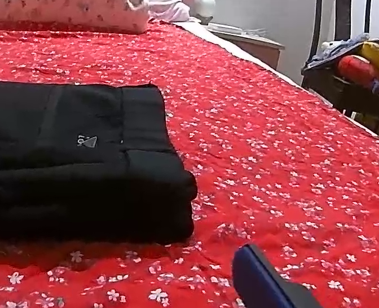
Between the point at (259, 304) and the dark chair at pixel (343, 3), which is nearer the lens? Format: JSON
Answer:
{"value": "point at (259, 304)"}
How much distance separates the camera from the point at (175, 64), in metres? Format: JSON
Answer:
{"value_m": 0.829}
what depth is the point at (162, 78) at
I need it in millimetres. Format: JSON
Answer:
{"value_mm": 681}
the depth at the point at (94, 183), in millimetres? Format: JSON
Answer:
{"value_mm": 218}
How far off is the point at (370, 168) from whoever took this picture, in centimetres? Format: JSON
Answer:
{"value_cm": 47.7}
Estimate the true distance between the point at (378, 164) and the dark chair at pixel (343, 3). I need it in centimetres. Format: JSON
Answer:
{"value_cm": 161.8}
